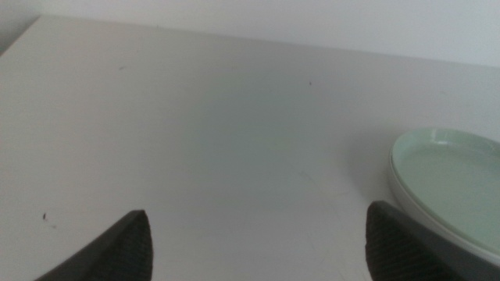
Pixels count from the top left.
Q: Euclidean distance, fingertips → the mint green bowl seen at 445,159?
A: 367 mm.
